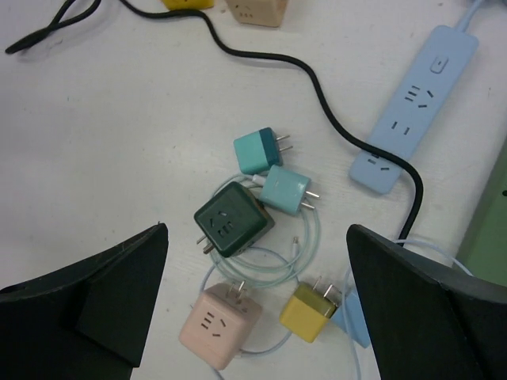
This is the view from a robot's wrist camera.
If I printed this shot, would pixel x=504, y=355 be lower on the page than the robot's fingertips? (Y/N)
Y.
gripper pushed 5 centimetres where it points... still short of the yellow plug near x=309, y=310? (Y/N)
N
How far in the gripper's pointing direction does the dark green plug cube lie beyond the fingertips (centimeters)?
Along where the gripper points, the separation between its tips and the dark green plug cube is 9.1 centimetres.
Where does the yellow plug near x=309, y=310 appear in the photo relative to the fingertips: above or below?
The yellow plug near x=309, y=310 appears below the fingertips in the photo.
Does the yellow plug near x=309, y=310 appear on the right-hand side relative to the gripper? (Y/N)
Y
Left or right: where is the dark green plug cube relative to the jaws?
To center on the dark green plug cube, the arm must translate left.
